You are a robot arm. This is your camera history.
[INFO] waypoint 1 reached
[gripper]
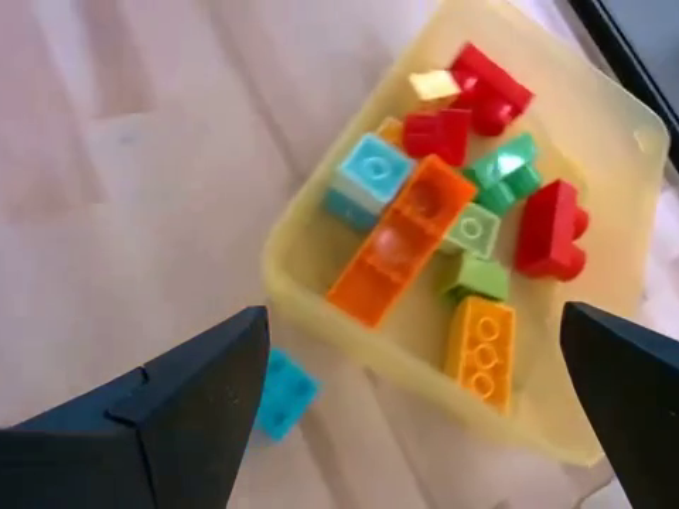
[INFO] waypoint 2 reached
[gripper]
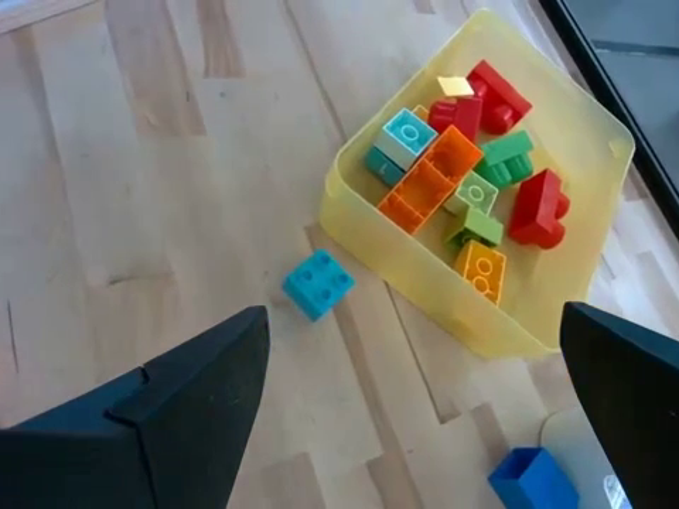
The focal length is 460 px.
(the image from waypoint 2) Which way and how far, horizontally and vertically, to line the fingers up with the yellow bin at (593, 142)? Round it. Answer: right: 0.19 m; up: 0.00 m
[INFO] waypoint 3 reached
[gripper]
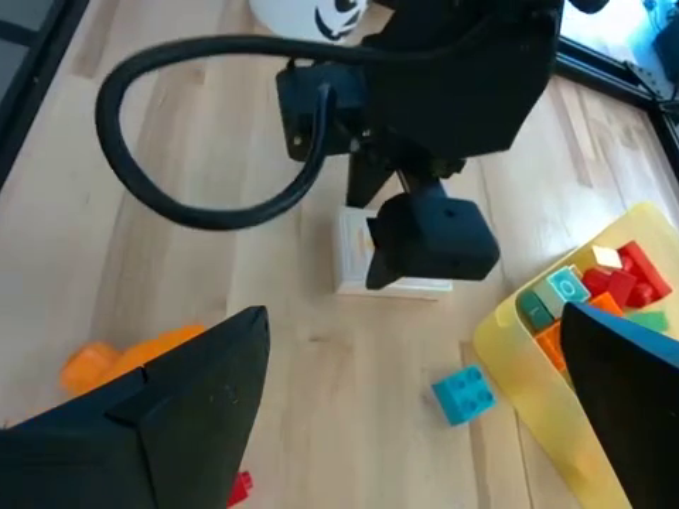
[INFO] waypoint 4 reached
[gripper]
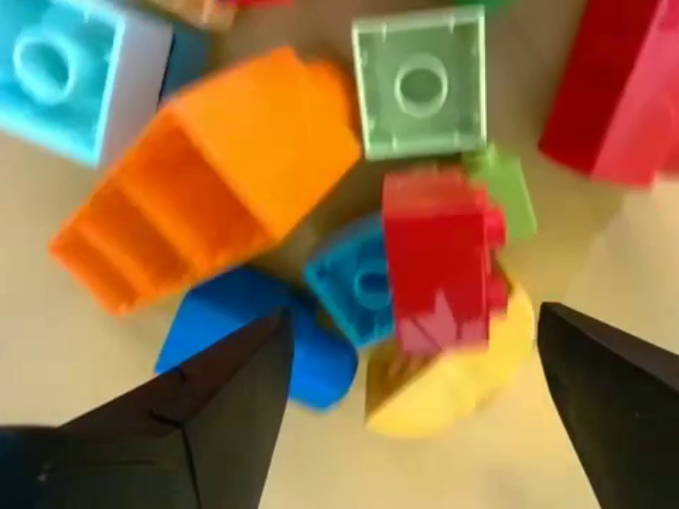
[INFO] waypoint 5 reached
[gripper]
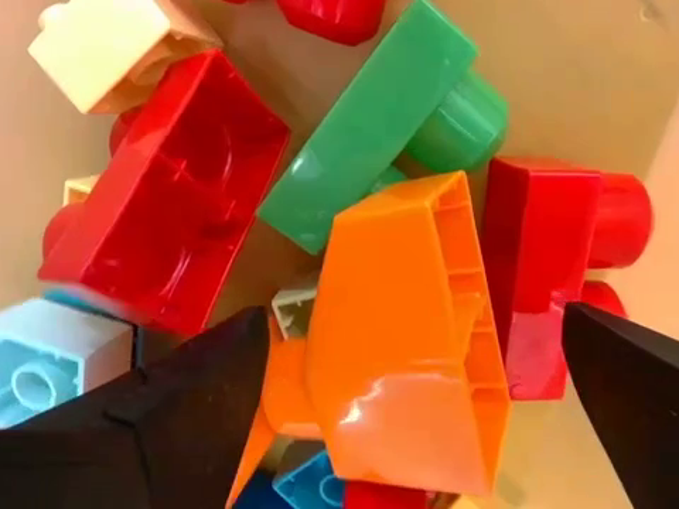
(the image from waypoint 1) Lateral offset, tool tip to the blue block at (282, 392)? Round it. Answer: left: 0.06 m
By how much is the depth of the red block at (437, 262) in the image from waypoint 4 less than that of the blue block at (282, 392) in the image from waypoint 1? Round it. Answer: 0.12 m
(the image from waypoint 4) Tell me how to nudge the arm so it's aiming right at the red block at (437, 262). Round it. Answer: right: 0.00 m; up: 0.02 m
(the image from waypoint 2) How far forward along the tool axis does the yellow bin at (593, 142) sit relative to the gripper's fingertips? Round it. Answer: 0.35 m
